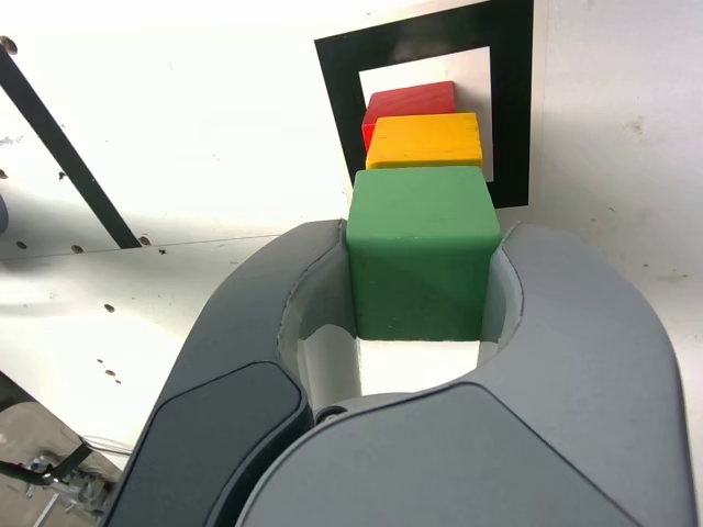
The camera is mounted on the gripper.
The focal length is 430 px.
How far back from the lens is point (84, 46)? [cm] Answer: 22.4
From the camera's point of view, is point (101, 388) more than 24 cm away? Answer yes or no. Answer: yes
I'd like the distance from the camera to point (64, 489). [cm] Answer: 277.4
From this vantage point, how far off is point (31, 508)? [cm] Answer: 293.2
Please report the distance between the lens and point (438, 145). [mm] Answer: 146
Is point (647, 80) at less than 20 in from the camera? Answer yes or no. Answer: yes
